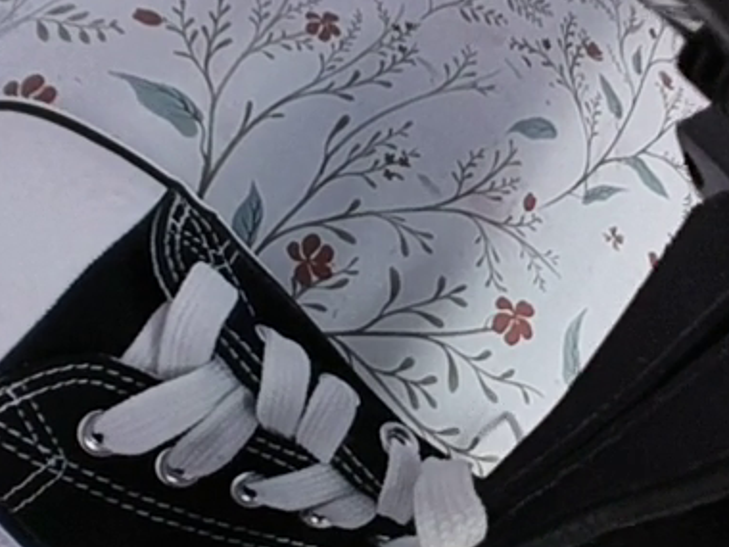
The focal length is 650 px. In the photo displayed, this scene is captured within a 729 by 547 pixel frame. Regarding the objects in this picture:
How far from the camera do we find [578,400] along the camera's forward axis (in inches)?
3.94

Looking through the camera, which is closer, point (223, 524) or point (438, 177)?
point (223, 524)

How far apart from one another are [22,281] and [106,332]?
20 millimetres

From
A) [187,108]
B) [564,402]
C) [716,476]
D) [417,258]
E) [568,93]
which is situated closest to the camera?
[716,476]

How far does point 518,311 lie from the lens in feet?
0.72

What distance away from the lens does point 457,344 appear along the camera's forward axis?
0.21 meters

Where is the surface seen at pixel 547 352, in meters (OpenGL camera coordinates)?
(0.064, -0.028, -0.221)

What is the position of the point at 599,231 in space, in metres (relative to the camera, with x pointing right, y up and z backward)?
(0.094, 0.017, -0.251)

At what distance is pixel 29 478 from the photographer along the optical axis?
115 mm

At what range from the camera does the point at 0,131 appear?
122 mm

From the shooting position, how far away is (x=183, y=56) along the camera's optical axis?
193mm

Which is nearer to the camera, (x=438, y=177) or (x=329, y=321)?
(x=329, y=321)

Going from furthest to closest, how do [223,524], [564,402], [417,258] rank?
1. [417,258]
2. [223,524]
3. [564,402]

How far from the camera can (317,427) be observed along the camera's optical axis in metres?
0.13

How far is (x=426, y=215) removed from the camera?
0.707 feet

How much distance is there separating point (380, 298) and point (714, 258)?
4.71 inches

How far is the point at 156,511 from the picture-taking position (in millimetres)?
125

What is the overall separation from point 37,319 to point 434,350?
0.397 feet

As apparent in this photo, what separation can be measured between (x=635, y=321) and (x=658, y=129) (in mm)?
234

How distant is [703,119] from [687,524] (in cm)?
7.5

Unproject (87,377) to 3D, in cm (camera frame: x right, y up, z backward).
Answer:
(-5.4, -2.0, -11.8)

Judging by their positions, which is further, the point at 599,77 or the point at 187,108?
the point at 599,77
